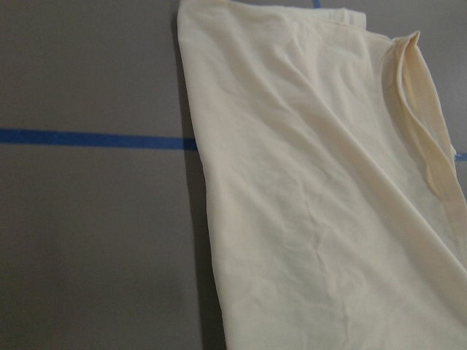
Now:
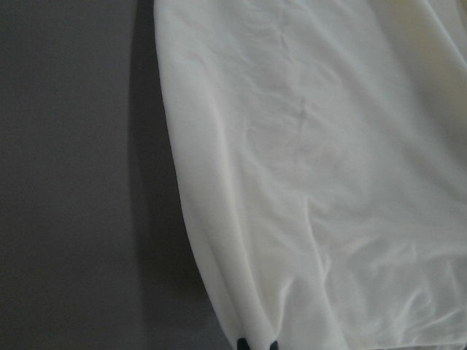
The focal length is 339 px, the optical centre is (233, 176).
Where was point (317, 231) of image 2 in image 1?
out of view
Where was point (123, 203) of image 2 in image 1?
out of view
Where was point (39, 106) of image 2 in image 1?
out of view
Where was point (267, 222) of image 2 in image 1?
out of view
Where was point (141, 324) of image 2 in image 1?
out of view
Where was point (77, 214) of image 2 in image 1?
out of view
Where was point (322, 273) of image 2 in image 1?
out of view
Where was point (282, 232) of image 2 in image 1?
out of view
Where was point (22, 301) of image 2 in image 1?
out of view
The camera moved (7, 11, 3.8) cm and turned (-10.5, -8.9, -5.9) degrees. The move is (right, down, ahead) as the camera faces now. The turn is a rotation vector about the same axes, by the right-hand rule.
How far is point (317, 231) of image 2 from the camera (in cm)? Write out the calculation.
Same point in image 1: out of view, so can't triangulate
Depth ≈ 20.1 cm
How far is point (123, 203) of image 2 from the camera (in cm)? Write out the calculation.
Same point in image 1: out of view, so can't triangulate
Depth ≈ 18.2 cm
